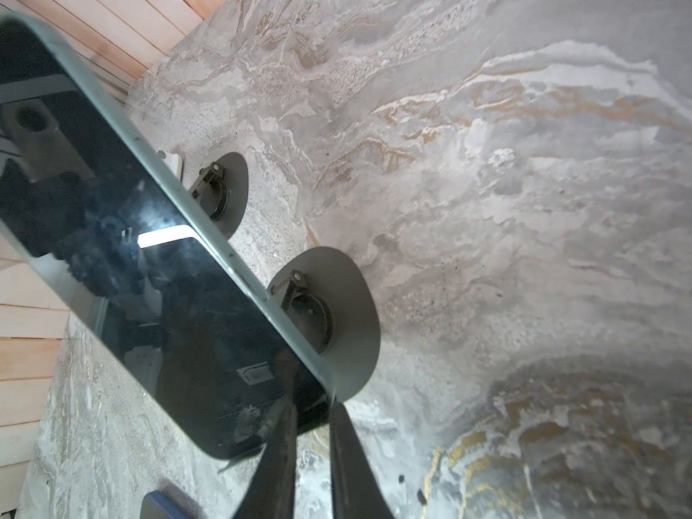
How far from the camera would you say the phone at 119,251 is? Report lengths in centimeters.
I'd say 8.6 centimeters.
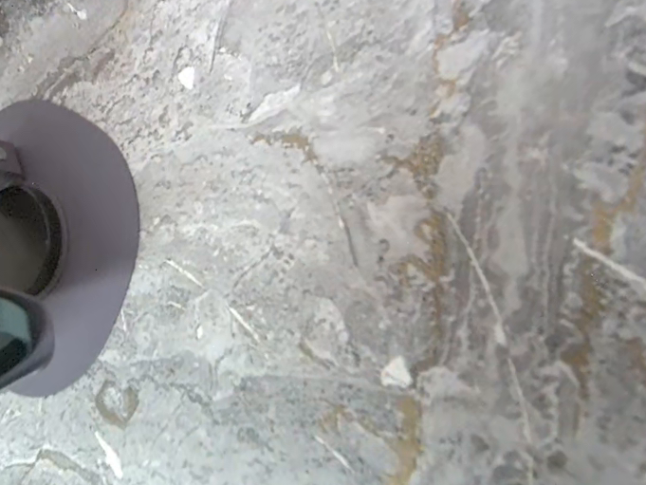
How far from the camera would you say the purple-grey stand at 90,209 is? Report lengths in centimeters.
I'd say 17.6 centimeters.
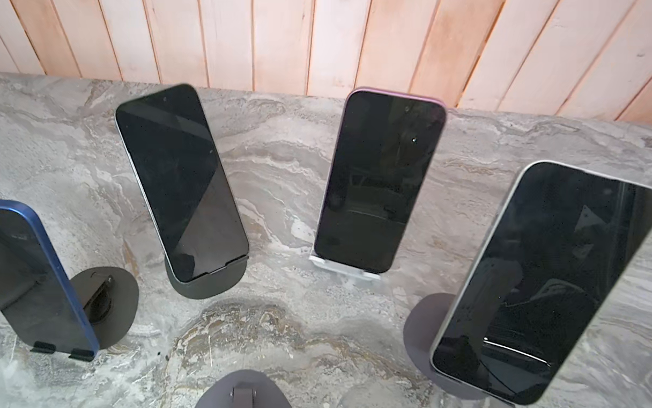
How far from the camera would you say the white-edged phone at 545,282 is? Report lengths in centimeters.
I'd say 25.6 centimeters.
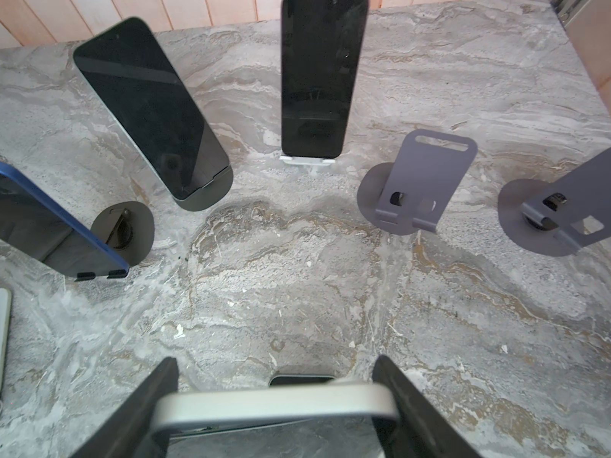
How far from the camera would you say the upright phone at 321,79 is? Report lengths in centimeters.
I'd say 24.5 centimeters.
